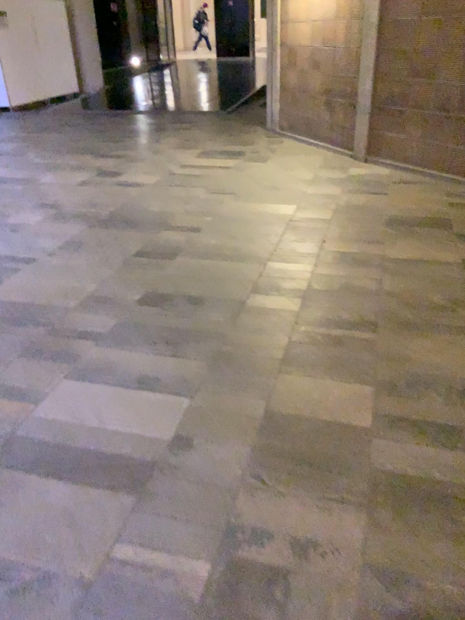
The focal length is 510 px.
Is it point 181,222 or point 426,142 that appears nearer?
point 181,222

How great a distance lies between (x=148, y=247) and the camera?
354 cm

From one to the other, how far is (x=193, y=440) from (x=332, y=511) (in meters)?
0.55

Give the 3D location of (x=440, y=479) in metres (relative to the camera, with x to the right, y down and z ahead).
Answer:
(0.69, 0.58, 1.68)

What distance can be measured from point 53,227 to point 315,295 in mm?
2222

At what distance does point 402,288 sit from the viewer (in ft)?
9.48

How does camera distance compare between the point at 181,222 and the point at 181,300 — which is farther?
the point at 181,222

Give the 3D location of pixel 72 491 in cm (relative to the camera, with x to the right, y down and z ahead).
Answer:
(-52, 62, 169)

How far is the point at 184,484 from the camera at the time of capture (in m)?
1.70

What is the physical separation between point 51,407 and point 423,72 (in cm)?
423

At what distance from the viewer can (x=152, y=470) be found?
1.76 meters

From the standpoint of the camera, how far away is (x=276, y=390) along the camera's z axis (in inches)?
83.4

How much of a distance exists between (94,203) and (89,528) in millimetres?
3372

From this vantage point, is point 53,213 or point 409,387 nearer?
point 409,387

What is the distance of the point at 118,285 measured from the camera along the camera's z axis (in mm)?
3021

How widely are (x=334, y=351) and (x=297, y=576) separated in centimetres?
113

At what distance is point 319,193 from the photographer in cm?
448

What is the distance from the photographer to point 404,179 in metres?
4.84

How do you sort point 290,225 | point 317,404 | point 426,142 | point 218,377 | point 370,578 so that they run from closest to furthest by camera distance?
point 370,578 → point 317,404 → point 218,377 → point 290,225 → point 426,142

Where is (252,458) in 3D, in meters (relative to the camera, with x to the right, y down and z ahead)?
(0.07, 0.54, 1.79)

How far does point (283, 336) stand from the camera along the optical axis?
248 centimetres

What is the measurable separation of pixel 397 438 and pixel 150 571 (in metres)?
0.96

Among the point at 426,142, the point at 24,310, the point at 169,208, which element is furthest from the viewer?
the point at 426,142
